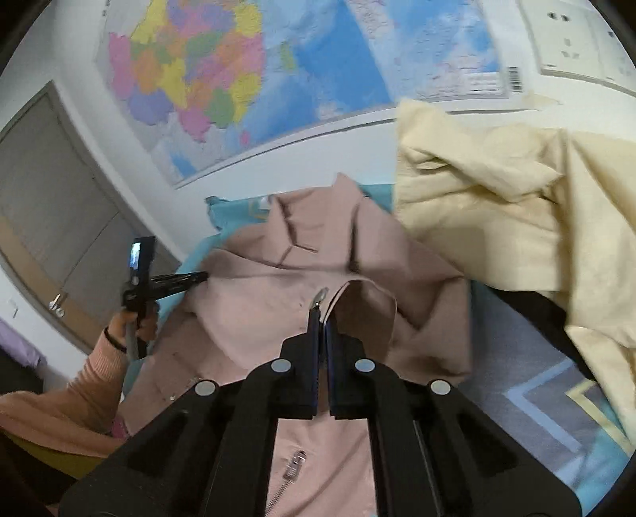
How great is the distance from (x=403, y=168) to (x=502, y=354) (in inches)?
7.19

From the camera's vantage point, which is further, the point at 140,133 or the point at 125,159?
the point at 125,159

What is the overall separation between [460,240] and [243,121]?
370 millimetres

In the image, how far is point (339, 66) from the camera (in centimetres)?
22.0

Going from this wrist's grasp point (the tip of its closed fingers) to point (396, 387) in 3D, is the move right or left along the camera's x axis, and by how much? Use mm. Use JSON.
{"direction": "right", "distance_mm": 23}

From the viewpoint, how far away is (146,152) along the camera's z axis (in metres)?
0.627

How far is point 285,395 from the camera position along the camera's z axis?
0.068m

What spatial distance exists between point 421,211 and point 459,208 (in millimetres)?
37

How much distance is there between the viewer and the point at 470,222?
176 mm

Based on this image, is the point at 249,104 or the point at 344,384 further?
the point at 249,104

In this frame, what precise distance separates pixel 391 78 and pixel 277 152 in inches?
9.01

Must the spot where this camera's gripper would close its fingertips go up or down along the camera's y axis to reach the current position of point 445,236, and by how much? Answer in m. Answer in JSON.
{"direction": "up", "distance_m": 0.055}

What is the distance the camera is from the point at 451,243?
18.9 centimetres

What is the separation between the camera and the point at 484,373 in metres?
0.148

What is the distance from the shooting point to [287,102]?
11.49 inches

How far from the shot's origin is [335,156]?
0.330 m

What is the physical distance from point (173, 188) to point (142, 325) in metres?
0.589

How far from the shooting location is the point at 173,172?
0.633 meters

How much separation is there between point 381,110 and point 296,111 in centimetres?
12.3

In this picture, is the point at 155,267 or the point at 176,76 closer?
the point at 176,76

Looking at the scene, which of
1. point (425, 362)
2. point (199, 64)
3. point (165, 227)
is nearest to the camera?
point (425, 362)

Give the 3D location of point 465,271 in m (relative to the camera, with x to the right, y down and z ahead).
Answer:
(0.123, 0.012, 0.181)

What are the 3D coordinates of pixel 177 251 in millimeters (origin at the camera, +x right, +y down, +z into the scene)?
(-917, -33, 1384)

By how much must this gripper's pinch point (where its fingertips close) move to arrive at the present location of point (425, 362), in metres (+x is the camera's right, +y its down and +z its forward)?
(0.083, 0.047, 0.040)

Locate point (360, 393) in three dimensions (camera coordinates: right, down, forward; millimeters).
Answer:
(13, 43, 68)

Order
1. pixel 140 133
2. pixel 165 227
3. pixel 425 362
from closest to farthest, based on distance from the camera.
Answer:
pixel 425 362, pixel 140 133, pixel 165 227

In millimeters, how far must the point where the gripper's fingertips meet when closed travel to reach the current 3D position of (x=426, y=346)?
100
